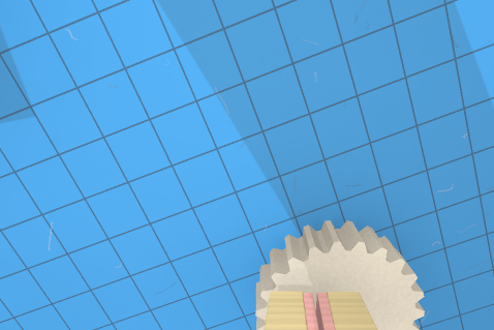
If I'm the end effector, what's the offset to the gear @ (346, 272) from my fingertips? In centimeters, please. Right: 0.9 cm, up: 0.9 cm and forward: 0.8 cm.
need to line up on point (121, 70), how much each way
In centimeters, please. Left: 4.4 cm and up: 5.6 cm.
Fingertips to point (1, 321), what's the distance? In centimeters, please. 9.0 cm.
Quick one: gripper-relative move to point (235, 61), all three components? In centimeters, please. Left: 1.8 cm, up: 5.8 cm and forward: 2.1 cm.
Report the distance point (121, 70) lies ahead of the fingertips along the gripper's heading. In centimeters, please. 2.0 cm.
